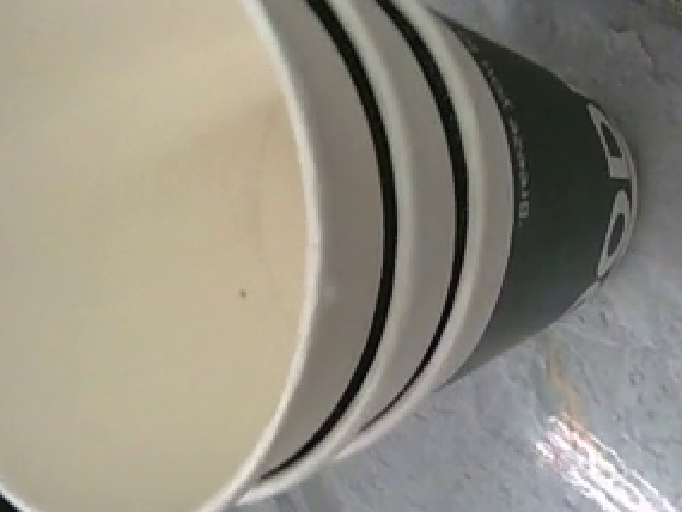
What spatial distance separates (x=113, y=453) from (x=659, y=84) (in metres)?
0.156

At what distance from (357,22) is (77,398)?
77mm

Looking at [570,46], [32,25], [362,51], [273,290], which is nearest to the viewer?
[362,51]

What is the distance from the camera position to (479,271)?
0.132 m

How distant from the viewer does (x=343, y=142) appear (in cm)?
10.5

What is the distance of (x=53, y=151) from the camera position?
0.519 feet

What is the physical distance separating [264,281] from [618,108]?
0.105 m

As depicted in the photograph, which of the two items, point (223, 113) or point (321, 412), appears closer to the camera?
point (321, 412)

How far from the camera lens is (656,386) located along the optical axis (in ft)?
0.752

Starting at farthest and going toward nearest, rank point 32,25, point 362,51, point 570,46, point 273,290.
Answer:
point 570,46
point 273,290
point 32,25
point 362,51

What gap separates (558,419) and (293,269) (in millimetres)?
97

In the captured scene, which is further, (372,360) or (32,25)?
(32,25)

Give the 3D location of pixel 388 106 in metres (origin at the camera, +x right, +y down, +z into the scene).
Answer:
(0.006, -0.018, 0.113)

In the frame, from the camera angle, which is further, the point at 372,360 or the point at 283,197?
the point at 283,197

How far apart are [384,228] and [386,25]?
0.092ft

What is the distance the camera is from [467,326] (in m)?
0.136

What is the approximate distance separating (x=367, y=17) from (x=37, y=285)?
2.99 inches

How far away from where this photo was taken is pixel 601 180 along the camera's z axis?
0.629 feet

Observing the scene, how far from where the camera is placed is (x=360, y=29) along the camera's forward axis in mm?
114

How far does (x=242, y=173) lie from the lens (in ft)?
0.598

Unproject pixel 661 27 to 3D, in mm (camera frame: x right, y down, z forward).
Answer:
(78, -55, 224)

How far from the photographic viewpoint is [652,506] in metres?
0.231

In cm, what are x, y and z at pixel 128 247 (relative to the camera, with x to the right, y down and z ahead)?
(-3.8, -0.2, 16.7)
